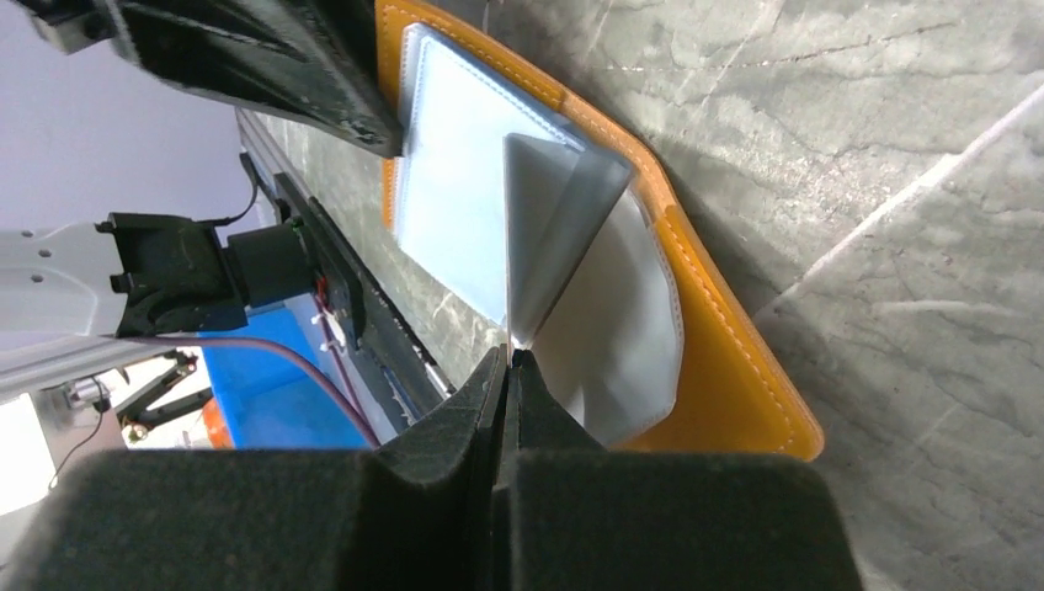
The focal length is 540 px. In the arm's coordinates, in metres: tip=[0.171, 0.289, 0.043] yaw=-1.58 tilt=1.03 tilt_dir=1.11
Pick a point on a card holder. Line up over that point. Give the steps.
Card holder: pixel (741, 411)
Where the gripper would land: (602, 325)
Error right in the image ≈ 0.058 m
Error up in the image ≈ 0.014 m (as if seen from straight overhead; perspective puts the point's pixel below the landing spot)
Image right, in the arm's axes = (cos(yaw), sin(yaw)) = (cos(-1.58), sin(-1.58)) = (-0.009, -1.000)
Image up, in the arm's axes = (-sin(yaw), cos(yaw)) = (1.000, -0.009)
Move = error right * image right + error up * image up = 0.058 * (-0.009, -1.000) + 0.014 * (1.000, -0.009) = (0.013, -0.058) m
Goal = tip + move = (0.171, 0.289) + (0.013, -0.058) = (0.184, 0.231) m
Distance to move = sqrt(0.013^2 + (-0.058)^2) = 0.059 m
Lined up to begin with (within 0.02 m)? 0.059 >= 0.02, so no
